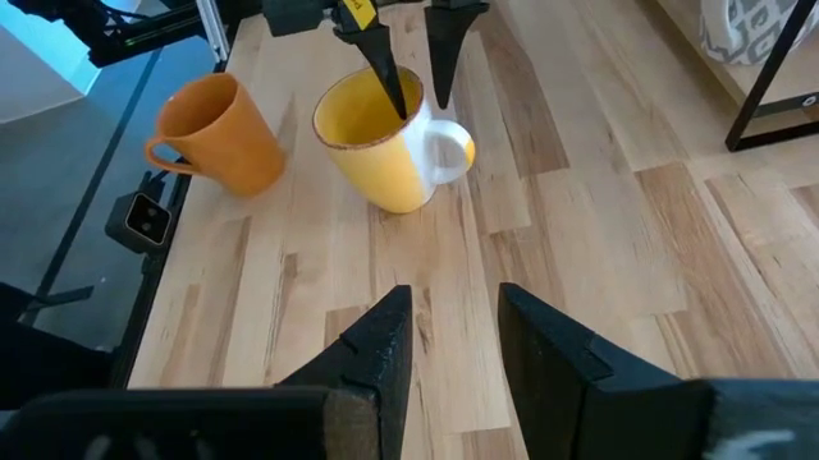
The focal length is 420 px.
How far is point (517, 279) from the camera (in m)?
0.31
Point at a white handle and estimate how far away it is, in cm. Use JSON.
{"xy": [726, 37], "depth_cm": 28.4}
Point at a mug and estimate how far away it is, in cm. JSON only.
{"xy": [376, 142], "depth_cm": 28.6}
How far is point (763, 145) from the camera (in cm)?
31.5
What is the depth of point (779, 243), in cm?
27.6
